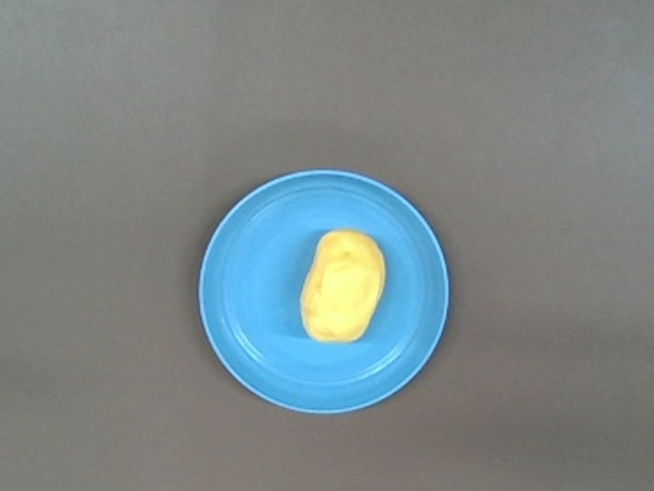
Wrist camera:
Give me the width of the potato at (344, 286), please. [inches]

2.3 in

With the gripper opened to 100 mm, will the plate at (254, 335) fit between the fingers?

no

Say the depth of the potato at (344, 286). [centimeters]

50.9 cm

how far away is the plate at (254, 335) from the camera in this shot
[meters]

0.568 m

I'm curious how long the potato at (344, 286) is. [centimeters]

8.8 cm

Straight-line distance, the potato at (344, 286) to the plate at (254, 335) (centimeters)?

10.1 cm

